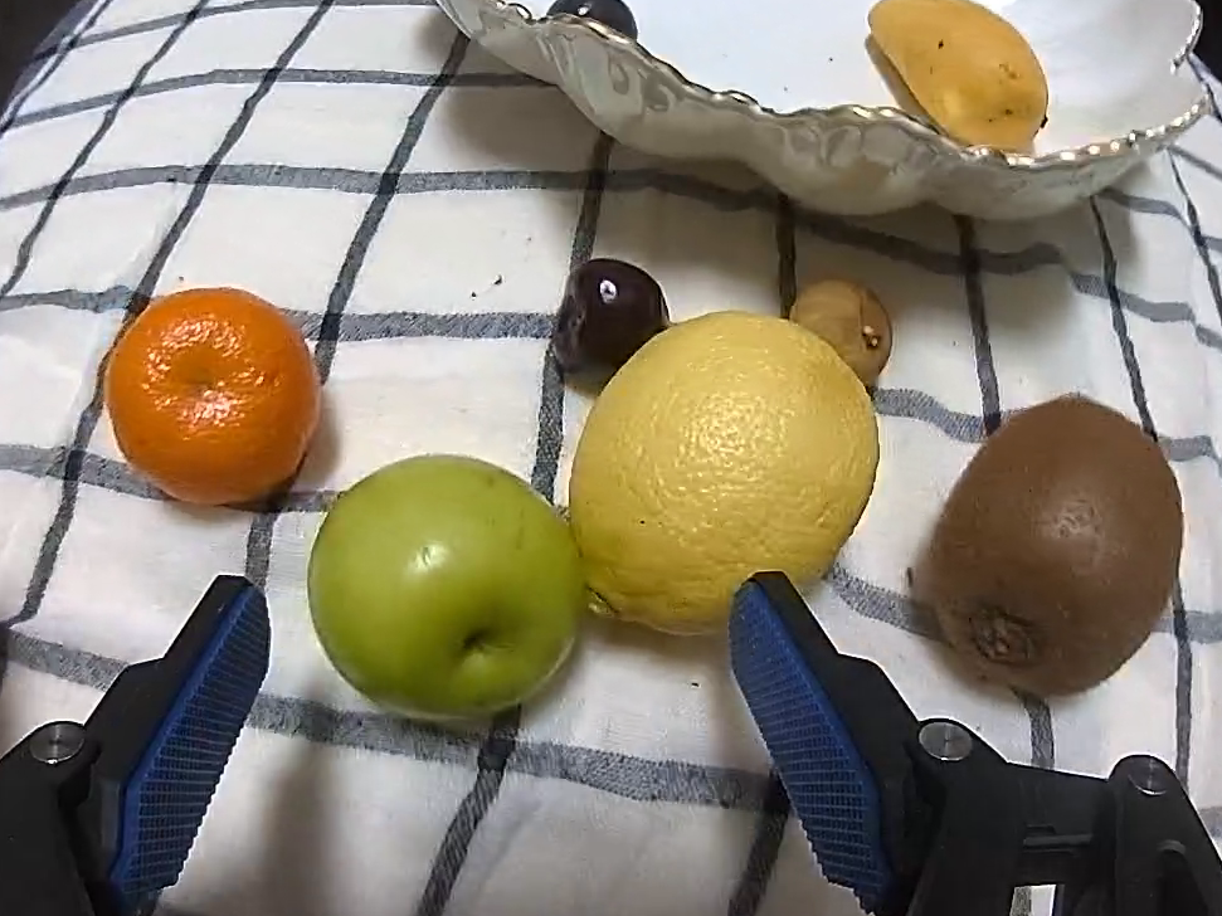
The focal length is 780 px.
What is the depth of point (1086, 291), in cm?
18.7
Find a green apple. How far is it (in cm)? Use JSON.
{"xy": [444, 603], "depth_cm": 11.6}
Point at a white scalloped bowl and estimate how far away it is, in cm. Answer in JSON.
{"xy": [738, 128], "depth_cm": 15.8}
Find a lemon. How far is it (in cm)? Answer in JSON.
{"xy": [724, 469], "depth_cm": 11.8}
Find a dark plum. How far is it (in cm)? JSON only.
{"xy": [608, 310], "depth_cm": 16.9}
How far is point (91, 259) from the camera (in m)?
0.215
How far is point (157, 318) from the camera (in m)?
0.154
